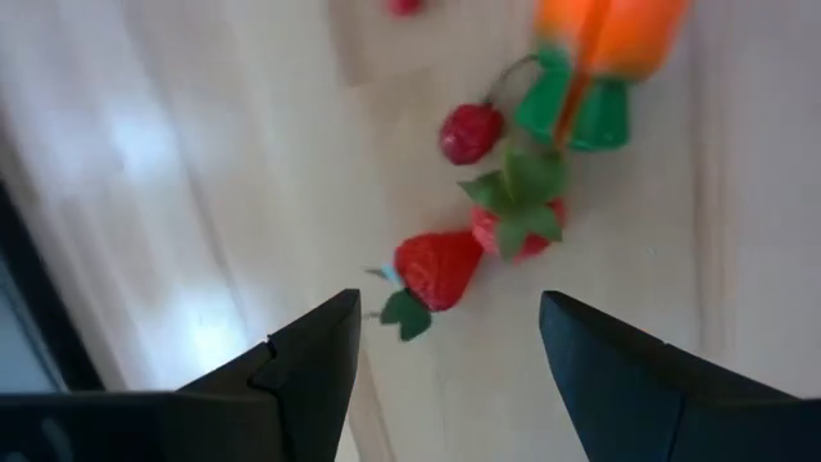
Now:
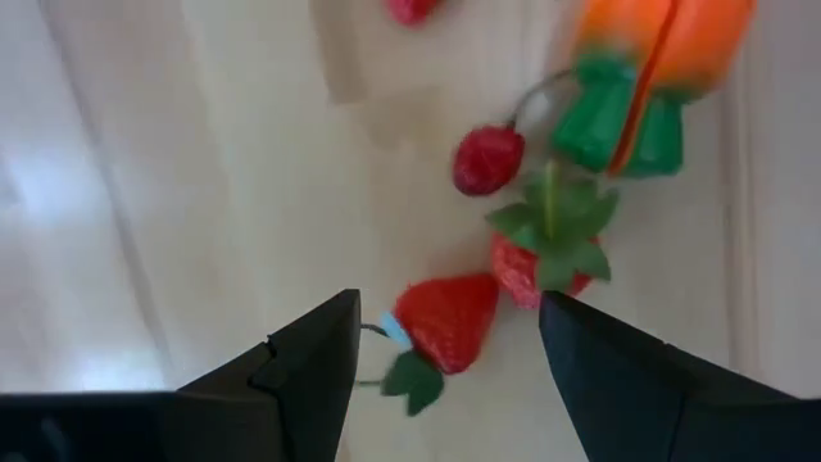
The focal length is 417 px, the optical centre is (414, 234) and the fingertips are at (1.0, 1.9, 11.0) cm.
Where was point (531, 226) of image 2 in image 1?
[490, 194]
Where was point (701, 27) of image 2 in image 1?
[627, 24]
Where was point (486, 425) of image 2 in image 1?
[467, 354]
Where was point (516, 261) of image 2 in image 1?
[484, 221]
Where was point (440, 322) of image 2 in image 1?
[428, 270]
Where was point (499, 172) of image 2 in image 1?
[478, 145]
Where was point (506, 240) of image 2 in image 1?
[479, 202]
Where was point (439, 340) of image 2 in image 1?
[426, 284]
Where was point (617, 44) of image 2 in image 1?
[563, 37]
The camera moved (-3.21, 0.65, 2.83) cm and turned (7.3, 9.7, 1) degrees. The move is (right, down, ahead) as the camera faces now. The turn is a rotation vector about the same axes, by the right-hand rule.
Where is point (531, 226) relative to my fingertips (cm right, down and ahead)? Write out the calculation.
Match in image 1: (490, 194)
Lens distortion: small
Corrected for the turn = (490, 194) rotated by (-7.3, -9.7, -1) degrees = (418, 247)
Parallax in x = 418 − 531 = -113 px
Pixels from centre = 418 − 414 = 4 px
Depth = (focal length × move right − pixels from centre × move ahead) / parallax = (417 × (-3.21) − 4 × 2.83) / (-113) = (-1338.57 − 11.32) / (-113) = -1349.89 / (-113) = 11.9 cm
Right of the camera = (x − centre x) × depth / focal length = (531 − 414) × 11.9 / 417 = 3.3 cm
Down from the camera = (y − centre y) × depth / focal length = (226 − 234) × 11.9 / 417 = -0.2 cm
Offset = (right, down, depth) − fingertips = (3.3, -0.2, 11.9) − (1.0, 1.9, 11.0) = (2.3, -2.1, 0.9) cm
Between the fingers? no
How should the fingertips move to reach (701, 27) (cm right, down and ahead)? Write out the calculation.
Match in image 1: (627, 24)
Lens distortion: small
Corrected for the turn = (627, 24) rotated by (-7.3, -9.7, -1) degrees = (533, 95)
Parallax in x = 533 − 701 = -168 px
Pixels from centre = 533 − 414 = 119 px
Depth = (focal length × move right − pixels from centre × move ahead) / parallax = (417 × (-3.21) − 119 × 2.83) / (-168) = (-1338.57 − 336.77) / (-168) = -1675.34 / (-168) = 10.0 cm
Right of the camera = (x − centre x) × depth / focal length = (701 − 414) × 10.0 / 417 = 6.9 cm
Down from the camera = (y − centre y) × depth / focal length = (27 − 234) × 10.0 / 417 = -5.0 cm
Offset = (right, down, depth) − fingertips = (6.9, -5.0, 10.0) − (1.0, 1.9, 11.0) = (5.9, -6.9, -1.0) cm
Between the fingers? no
